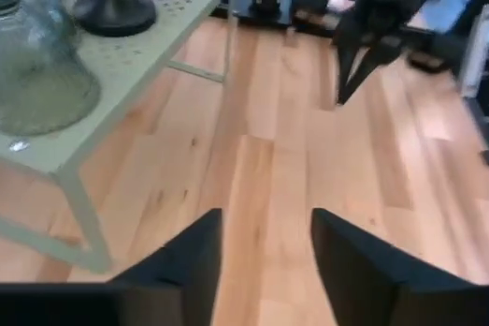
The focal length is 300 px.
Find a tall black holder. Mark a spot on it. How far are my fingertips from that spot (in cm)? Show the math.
Where the fingertips would meet: pixel (269, 224), depth ≈ 11.0 cm
Tall black holder: pixel (111, 18), depth ≈ 24.2 cm
Ahead = object depth − fingertip depth = 24.2 − 11.0 = 13.2 cm
Right of the fingertips ≈ -11.5 cm
Down from the fingertips ≈ -14.3 cm
Total distance = √(ahead² + right² + down²) = √(13.2² + (-11.5)² + (-14.3)²) = 22.6 cm
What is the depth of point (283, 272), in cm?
30.3
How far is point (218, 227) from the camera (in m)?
0.090
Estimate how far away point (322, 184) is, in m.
0.374
